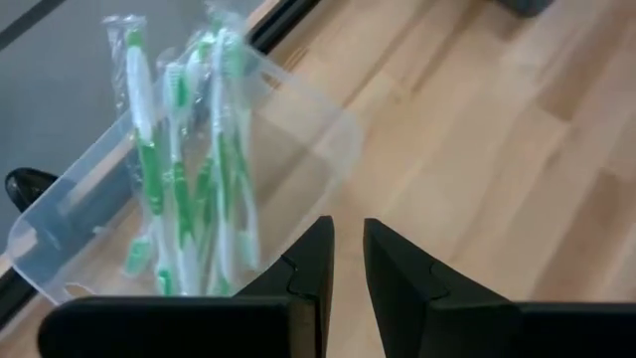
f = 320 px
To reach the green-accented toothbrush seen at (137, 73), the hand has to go left.
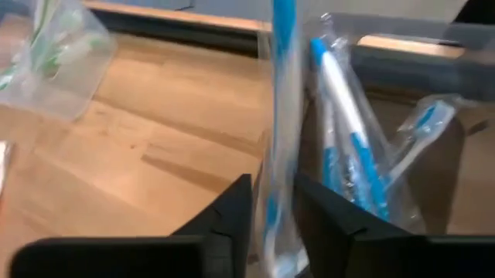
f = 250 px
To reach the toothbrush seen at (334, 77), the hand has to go right.
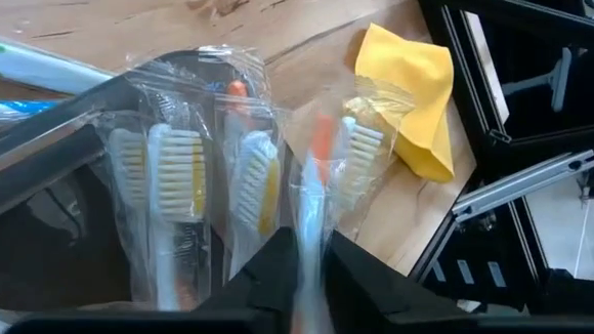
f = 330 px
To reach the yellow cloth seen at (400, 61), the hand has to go right.
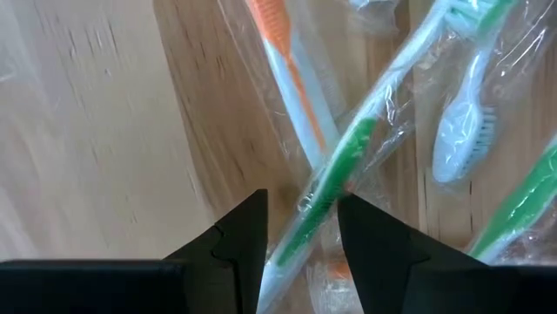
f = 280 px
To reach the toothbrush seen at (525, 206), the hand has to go right.
